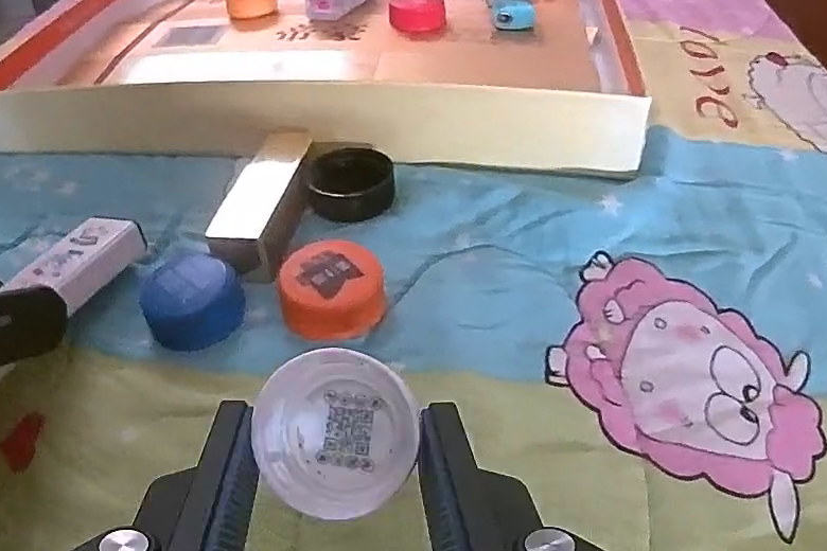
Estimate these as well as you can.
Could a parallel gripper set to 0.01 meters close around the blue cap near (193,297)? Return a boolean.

false

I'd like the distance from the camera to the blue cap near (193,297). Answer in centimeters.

roughly 17.9 centimeters

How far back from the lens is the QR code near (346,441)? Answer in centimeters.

roughly 10.9 centimeters

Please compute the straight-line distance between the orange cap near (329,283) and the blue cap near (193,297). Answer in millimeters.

roughly 38 millimeters

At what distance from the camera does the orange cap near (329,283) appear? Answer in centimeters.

roughly 17.8 centimeters

